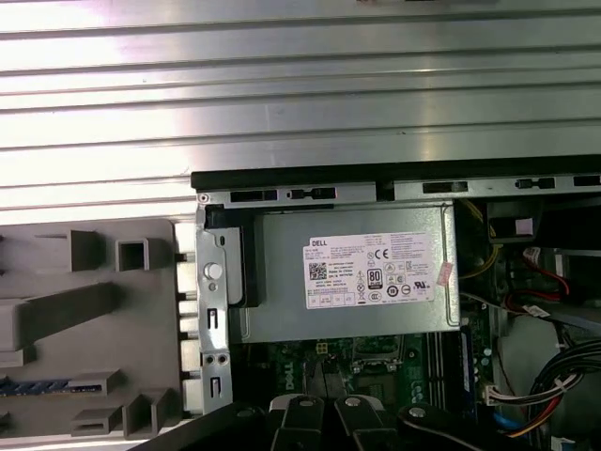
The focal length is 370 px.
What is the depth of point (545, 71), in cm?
39.7
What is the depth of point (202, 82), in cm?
38.8
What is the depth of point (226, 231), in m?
0.211
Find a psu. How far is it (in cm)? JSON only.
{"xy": [352, 272], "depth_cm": 22.5}
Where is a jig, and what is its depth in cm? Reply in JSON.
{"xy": [95, 311], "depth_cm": 34.4}
